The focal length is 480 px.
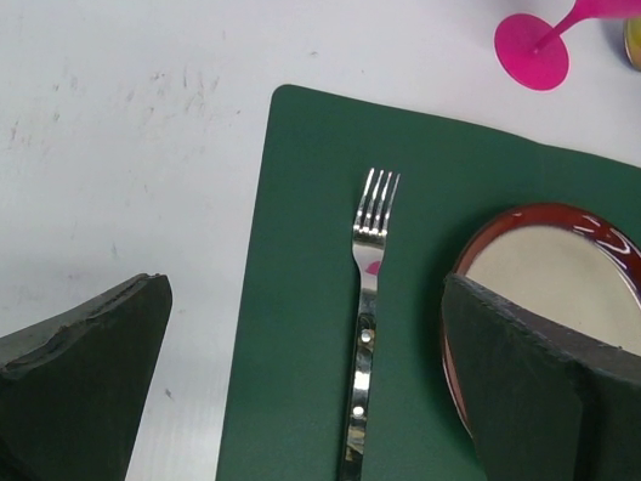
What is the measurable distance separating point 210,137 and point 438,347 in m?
0.210

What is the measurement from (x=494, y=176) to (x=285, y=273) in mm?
184

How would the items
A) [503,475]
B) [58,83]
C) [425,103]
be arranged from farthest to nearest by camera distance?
[425,103], [58,83], [503,475]

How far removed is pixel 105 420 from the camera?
0.104 m

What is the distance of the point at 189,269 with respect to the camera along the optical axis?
0.294 metres

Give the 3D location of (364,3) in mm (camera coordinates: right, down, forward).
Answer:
(36, -191, 377)

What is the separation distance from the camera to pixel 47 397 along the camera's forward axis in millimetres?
81

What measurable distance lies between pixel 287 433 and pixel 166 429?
0.232 ft

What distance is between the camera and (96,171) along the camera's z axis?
0.953ft

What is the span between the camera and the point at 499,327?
0.349ft

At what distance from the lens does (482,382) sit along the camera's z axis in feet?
0.384

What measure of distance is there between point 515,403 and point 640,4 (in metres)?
0.337

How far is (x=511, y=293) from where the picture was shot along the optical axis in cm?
34.5

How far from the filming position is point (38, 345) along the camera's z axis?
85 mm

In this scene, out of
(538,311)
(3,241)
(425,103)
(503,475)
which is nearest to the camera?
(503,475)

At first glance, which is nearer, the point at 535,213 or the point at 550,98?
the point at 535,213

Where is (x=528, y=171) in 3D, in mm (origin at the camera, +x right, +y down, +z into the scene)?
(166, -55, 384)

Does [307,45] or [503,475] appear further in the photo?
[307,45]

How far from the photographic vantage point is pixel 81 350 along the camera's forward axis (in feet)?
0.304

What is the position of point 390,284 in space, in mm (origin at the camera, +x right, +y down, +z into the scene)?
(47, 30, 329)

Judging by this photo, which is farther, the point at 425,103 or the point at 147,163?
the point at 425,103

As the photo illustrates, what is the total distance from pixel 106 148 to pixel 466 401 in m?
0.262

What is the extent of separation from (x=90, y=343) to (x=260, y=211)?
222mm
